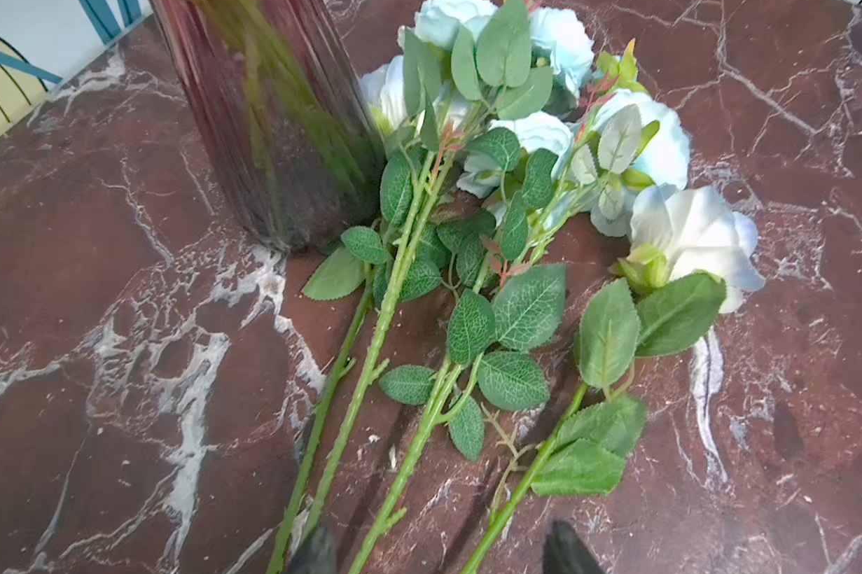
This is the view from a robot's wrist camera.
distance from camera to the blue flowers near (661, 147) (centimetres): 27.6
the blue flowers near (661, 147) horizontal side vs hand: right
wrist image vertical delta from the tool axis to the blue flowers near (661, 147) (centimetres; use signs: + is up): 2.5
